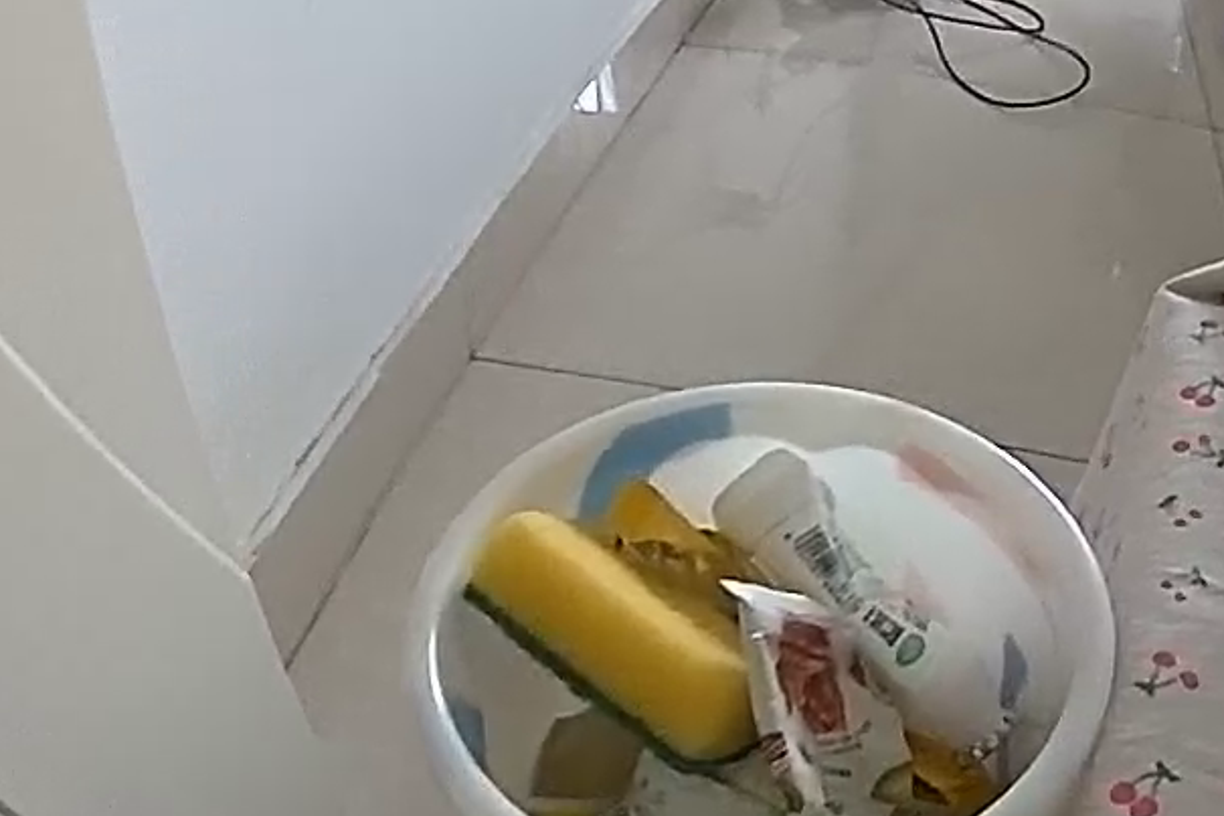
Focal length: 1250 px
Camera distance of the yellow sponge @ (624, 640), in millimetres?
approx. 330mm
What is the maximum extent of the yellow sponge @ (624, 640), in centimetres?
approx. 9.3cm
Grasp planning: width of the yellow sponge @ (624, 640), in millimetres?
approx. 35mm
